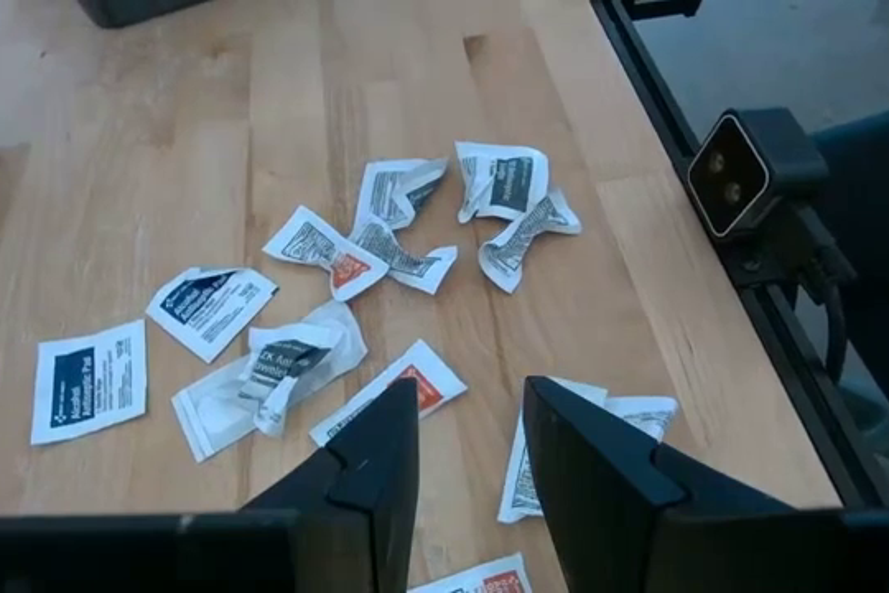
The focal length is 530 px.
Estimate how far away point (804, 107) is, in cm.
142.3
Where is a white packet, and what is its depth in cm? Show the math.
Position in the image: (89, 392)
Endpoints: (35, 395), (146, 369)
Span in pixels = √((146 - 35)² + (395 - 369)²) = 114 px
Actual span ≈ 5.2 cm
Distance = focal length · actual span / span in pixels = 530 · 5.2 / 114 = 24.2 cm
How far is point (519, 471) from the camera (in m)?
0.205
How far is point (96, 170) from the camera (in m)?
0.316
